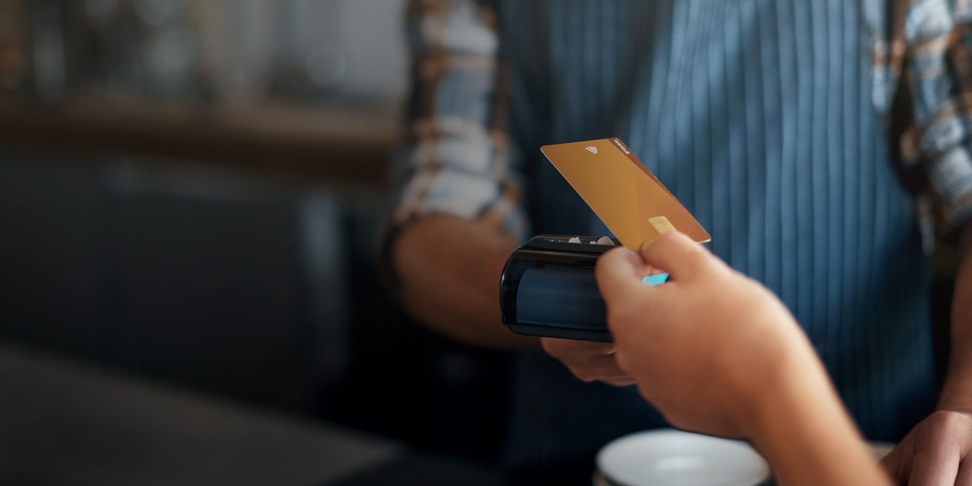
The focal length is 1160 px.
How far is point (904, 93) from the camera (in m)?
0.889
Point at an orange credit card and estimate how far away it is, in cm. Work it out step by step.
Pixel: (622, 190)
Edges: (544, 146), (704, 241)
Span in the image = √((704 - 544)² + (241 - 146)²) = 186 px
Physical span ≈ 9.6 cm
Depth = focal length · physical span / span in the image = 1160 · 9.6 / 186 = 59.9 cm
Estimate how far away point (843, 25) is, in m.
0.869
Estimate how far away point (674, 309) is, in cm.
55.9
